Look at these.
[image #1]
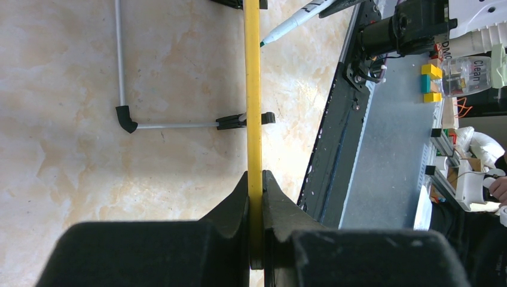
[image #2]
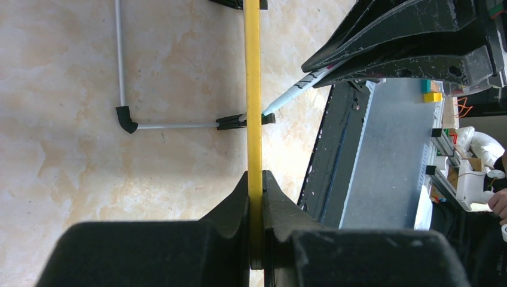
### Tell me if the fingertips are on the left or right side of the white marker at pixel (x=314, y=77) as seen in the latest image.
left

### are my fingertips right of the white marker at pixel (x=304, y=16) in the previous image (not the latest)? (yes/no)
no

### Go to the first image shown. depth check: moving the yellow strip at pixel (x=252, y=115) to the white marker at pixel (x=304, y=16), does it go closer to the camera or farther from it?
farther

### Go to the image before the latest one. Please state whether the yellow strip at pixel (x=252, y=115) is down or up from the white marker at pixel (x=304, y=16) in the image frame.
down

